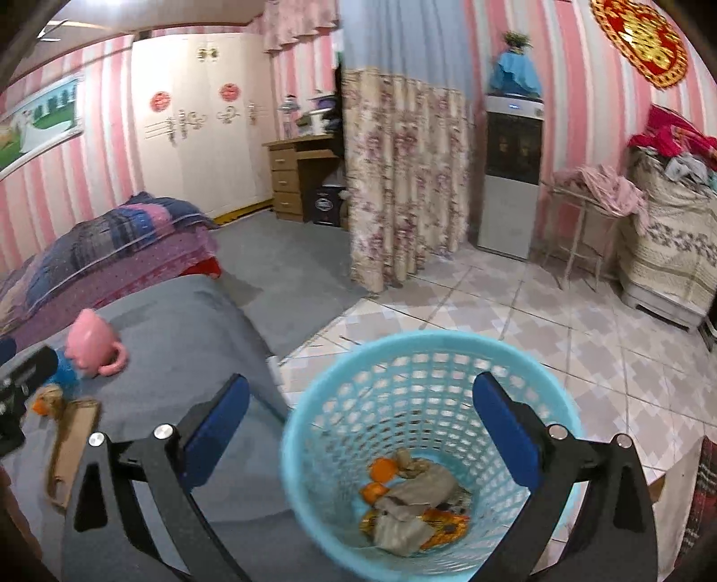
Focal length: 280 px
Tell me by how much the spot at [557, 279] is farther from the camera than the spot at [364, 337].
=> 0.29 metres
Tell me by how much the spot at [343, 297] is farther from the camera than the spot at [242, 351].
=> 0.96 metres
Tell me by how much the spot at [546, 246] is farther from the camera than the spot at [211, 242].
=> 0.41 metres
At what distance from the camera does the spot at [467, 254] appear?
=> 1.62 metres
Checking: how far is the spot at [242, 351] from the spot at [557, 279]?
=> 1.68 metres
